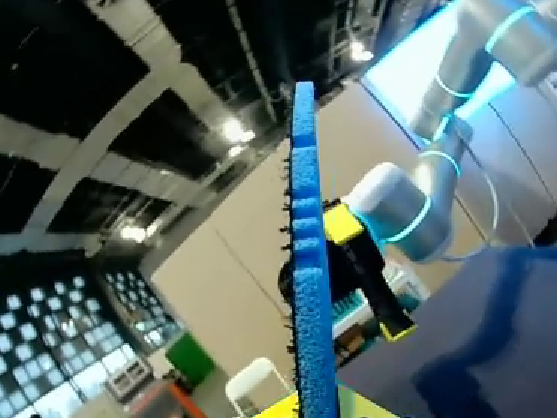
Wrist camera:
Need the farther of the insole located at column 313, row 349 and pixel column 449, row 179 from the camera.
pixel column 449, row 179
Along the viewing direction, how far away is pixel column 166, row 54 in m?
4.22 m
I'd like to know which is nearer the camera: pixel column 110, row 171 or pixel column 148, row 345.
pixel column 110, row 171
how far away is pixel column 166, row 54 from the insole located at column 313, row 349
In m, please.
5.11 m
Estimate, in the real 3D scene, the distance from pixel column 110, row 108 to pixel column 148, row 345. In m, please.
5.39 m
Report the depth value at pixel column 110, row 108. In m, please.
4.38 m
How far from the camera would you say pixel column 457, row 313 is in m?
0.70 m
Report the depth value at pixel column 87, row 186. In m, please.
5.31 m
